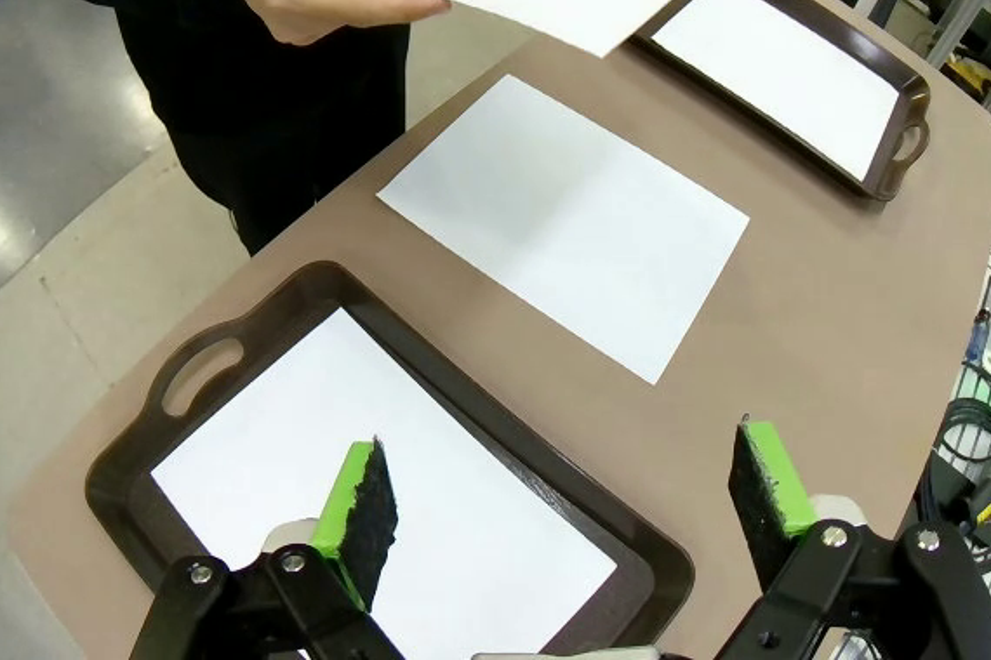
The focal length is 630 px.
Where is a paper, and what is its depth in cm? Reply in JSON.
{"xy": [595, 233], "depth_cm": 57.0}
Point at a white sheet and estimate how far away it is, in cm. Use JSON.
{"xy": [731, 35], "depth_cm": 73.3}
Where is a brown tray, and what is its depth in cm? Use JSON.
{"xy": [904, 139], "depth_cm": 68.6}
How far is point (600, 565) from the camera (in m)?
0.421
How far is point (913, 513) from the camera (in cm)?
59.0
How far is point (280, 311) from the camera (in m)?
0.482
